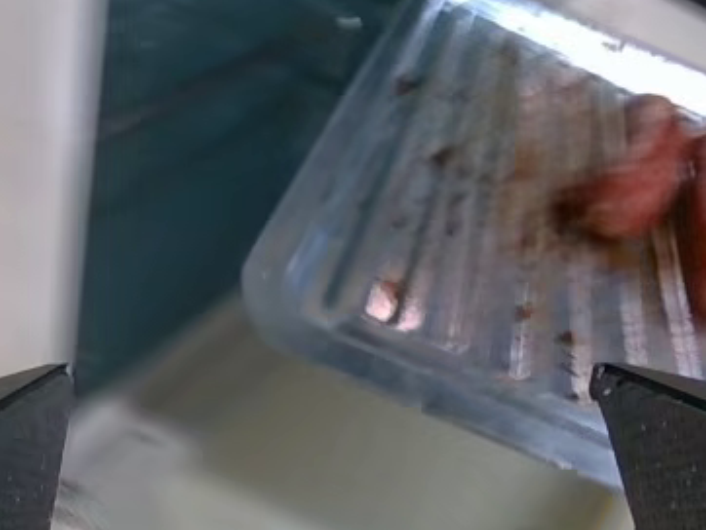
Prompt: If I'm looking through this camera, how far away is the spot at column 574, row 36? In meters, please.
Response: It's 0.330 m away.

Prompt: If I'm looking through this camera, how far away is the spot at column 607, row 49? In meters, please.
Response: It's 0.330 m away.

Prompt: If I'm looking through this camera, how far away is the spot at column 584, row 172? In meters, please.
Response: It's 0.247 m away.

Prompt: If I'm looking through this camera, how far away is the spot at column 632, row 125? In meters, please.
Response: It's 0.279 m away.

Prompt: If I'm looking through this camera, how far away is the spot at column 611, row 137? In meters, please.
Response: It's 0.274 m away.

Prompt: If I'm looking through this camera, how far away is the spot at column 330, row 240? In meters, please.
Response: It's 0.174 m away.

